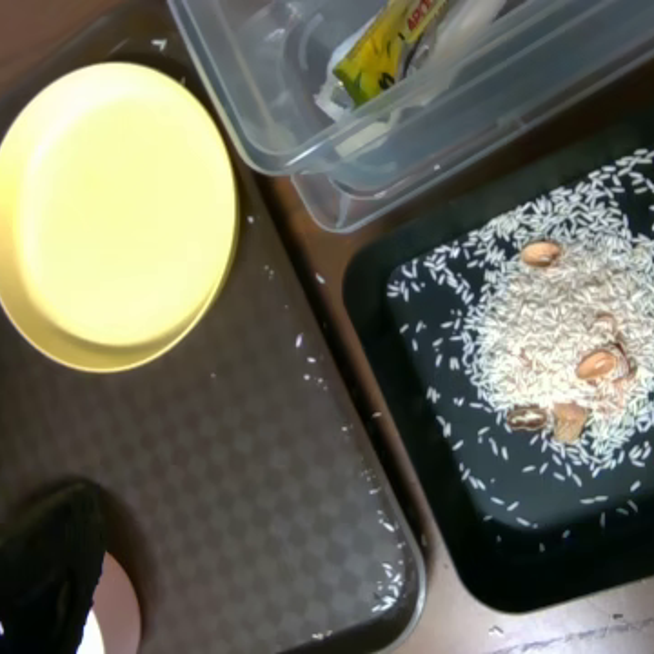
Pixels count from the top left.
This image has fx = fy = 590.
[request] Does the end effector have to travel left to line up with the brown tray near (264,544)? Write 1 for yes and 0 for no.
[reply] 1
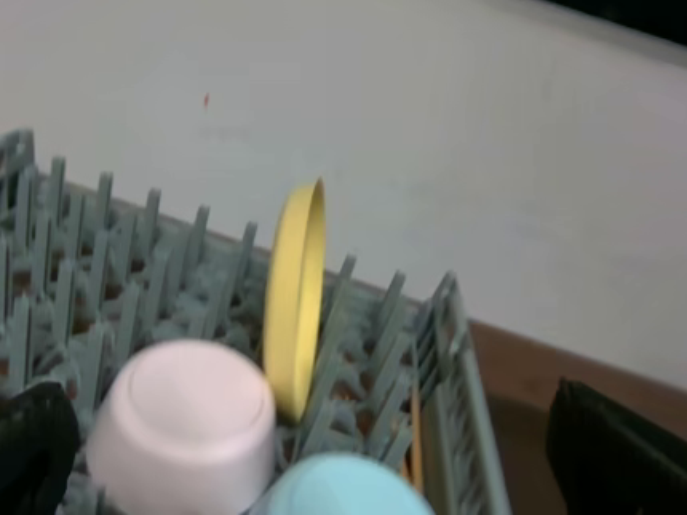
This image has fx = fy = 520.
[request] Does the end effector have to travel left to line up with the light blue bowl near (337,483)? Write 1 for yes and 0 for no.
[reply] 0
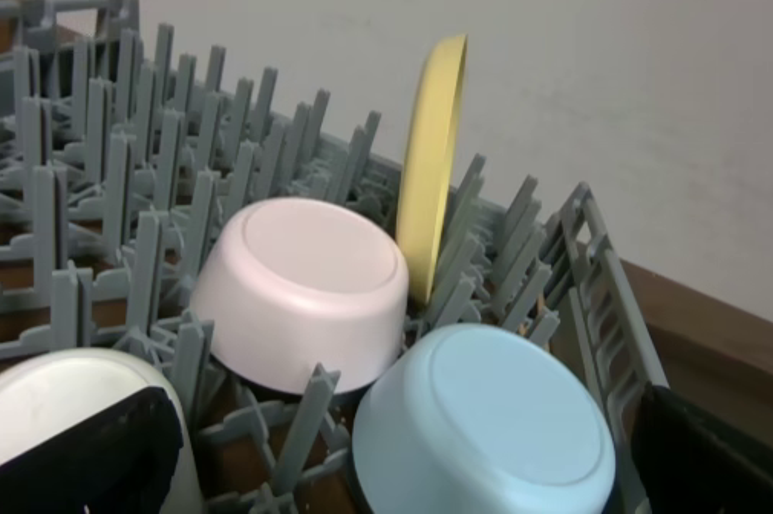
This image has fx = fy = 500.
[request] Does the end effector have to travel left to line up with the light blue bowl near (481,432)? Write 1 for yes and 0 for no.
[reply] 0
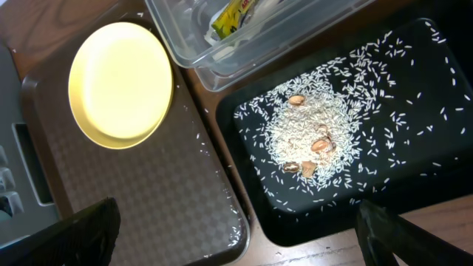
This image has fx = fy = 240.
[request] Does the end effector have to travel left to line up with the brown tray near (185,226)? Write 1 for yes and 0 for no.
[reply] 1
